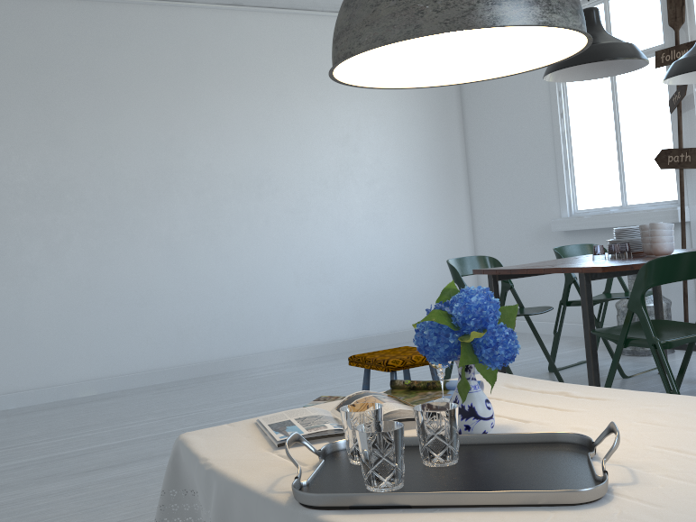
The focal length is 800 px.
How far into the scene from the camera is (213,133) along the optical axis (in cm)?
789

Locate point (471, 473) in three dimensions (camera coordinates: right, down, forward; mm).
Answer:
(240, 417, 1588)

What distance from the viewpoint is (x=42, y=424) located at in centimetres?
607

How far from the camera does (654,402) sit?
2.09 metres

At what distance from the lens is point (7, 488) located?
4371mm

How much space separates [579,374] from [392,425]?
5.02 m

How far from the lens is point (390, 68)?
2.12 meters

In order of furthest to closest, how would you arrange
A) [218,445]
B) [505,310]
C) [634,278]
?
[634,278] > [218,445] > [505,310]

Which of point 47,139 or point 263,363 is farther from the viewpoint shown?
point 263,363

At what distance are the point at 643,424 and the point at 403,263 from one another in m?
7.15

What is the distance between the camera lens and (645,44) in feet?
24.1

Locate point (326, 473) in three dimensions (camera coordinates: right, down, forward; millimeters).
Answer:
(-44, 440, 1664)

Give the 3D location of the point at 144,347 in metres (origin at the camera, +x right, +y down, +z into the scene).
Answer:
(-1.92, 0.82, 7.49)

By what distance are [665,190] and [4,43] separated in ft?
19.8

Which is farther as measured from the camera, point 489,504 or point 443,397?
point 443,397

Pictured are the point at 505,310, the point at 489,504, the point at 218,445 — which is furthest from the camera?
the point at 218,445

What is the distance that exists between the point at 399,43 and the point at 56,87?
19.1 ft

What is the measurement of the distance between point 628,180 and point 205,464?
6.62 metres

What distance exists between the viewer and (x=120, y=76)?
7419 millimetres

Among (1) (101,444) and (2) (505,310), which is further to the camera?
(1) (101,444)

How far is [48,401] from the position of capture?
23.0ft

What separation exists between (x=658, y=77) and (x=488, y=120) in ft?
7.28

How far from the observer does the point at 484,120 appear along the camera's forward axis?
9.19 m
